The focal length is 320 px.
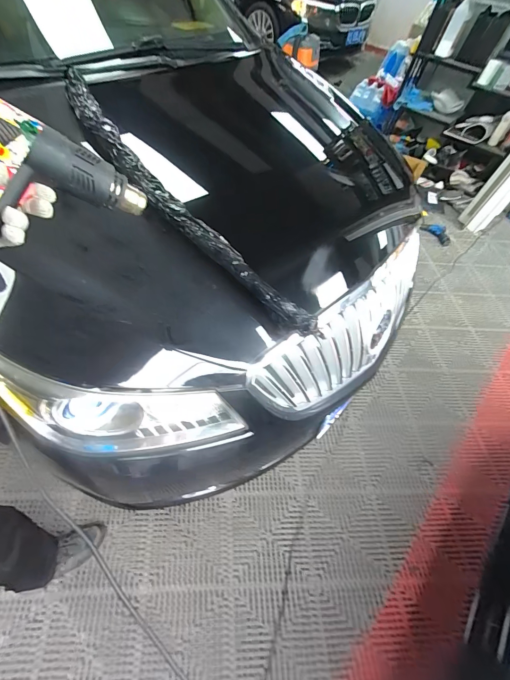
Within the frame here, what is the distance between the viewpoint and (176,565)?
3.366 feet

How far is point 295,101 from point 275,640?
6.541ft

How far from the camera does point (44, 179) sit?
36.9cm

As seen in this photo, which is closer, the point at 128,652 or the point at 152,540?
the point at 128,652

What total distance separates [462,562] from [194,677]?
939mm

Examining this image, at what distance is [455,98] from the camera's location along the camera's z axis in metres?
1.870

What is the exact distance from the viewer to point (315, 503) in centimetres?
121.0

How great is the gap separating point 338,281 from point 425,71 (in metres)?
1.546

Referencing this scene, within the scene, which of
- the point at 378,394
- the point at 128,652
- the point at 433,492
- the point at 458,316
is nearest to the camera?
the point at 128,652

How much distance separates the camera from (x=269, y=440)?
0.808 meters

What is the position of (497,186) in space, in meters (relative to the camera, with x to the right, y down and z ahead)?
(1.285, -0.821, 1.834)

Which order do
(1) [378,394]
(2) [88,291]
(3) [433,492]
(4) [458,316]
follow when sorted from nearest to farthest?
(2) [88,291]
(3) [433,492]
(1) [378,394]
(4) [458,316]

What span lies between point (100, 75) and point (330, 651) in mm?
1769

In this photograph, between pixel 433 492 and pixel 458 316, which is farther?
pixel 458 316

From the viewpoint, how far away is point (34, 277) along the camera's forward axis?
0.541 m

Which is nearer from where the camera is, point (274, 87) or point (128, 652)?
point (128, 652)

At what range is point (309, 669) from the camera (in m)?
0.948

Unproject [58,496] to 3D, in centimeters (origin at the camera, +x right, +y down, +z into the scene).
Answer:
(-68.2, 53.8, 102.7)

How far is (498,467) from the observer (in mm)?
1358

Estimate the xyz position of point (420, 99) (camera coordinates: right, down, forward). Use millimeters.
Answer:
(930, -1378, 1924)

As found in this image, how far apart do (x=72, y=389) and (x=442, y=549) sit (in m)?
1.330

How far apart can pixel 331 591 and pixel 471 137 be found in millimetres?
2412

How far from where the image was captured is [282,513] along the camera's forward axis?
117.3 centimetres
